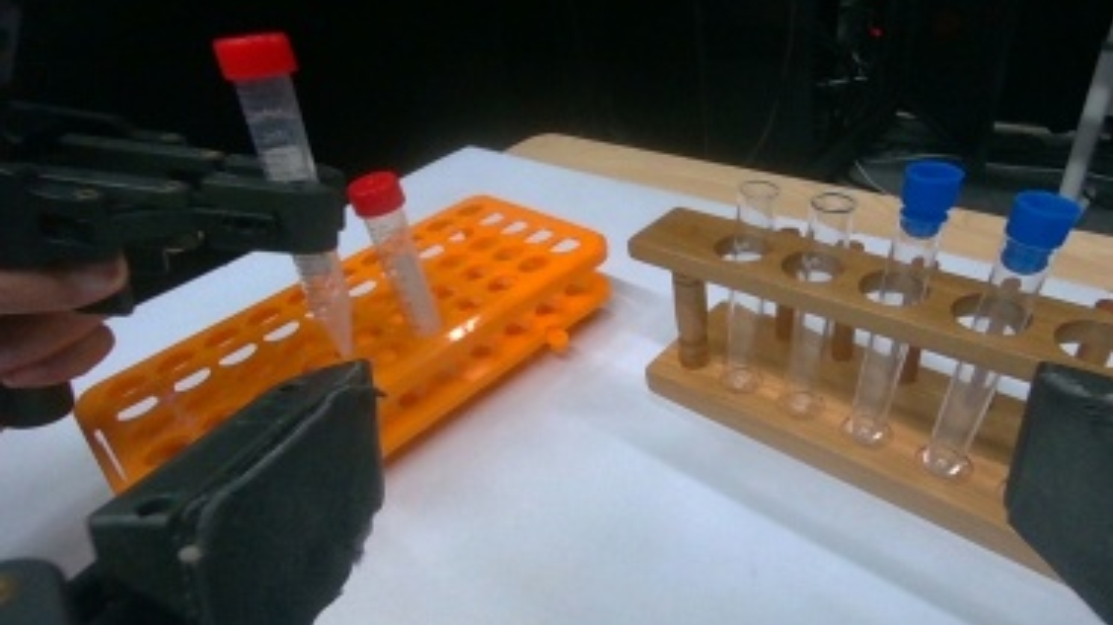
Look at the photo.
**In a left-right flipped copy of this picture, which side would the red cap located at column 256, row 57 be on relative to the blue cap located at column 933, row 179, right or left?**
right

**To make the blue cap located at column 933, row 179 bump the red cap located at column 256, row 57 by a sideways shove, should the shove go rightward or leftward, as the camera sees it?**
leftward

